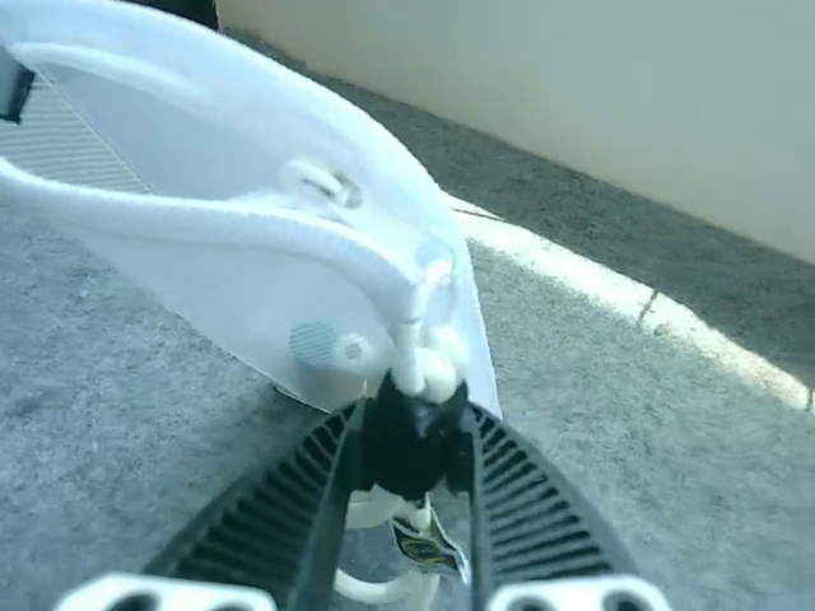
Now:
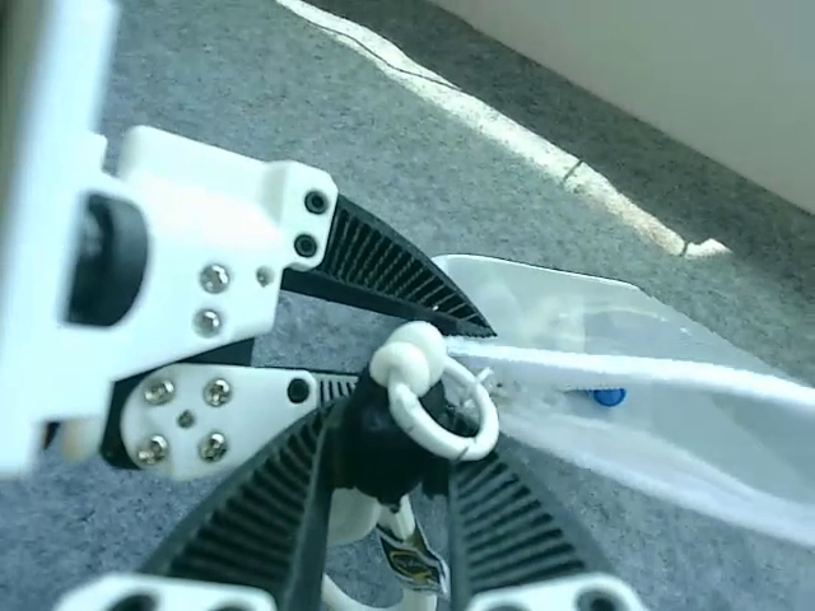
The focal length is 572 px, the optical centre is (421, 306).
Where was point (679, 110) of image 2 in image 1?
[765, 214]
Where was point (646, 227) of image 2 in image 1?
[754, 372]
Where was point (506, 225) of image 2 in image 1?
[577, 392]
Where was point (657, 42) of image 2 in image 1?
[727, 144]
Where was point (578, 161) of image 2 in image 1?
[653, 291]
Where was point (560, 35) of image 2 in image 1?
[610, 145]
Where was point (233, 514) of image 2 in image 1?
on the gripper
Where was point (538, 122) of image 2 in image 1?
[597, 248]
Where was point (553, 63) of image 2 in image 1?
[605, 174]
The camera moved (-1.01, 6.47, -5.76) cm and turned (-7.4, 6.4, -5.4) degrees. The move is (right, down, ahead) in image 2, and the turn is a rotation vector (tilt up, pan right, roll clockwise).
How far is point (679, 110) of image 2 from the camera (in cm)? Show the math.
Match in image 1: (765, 214)
Lens distortion: small
With the camera's turn undone = (765, 214) rotated by (7.4, -6.4, 5.4) degrees = (701, 173)
Disparity in y = 173 − 110 = 63 px
Pixels from centre = 173 − 306 = -133 px
Depth = (focal length × move down − pixels from centre × move ahead) / disparity = (572 × 6.47 − (-133) × (-5.76)) / 63 = (3700.84 − 766.08) / 63 = 2934.76 / 63 = 46.6 cm
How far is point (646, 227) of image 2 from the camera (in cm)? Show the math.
Match in image 1: (754, 372)
Lens distortion: small
With the camera's turn undone = (754, 372) rotated by (7.4, -6.4, 5.4) degrees = (667, 322)
Disparity in y = 322 − 227 = 95 px
Pixels from centre = 322 − 306 = 16 px
Depth = (focal length × move down − pixels from centre × move ahead) / disparity = (572 × 6.47 − 16 × (-5.76)) / 95 = (3700.84 − (-92.16)) / 95 = 3793 / 95 = 39.9 cm
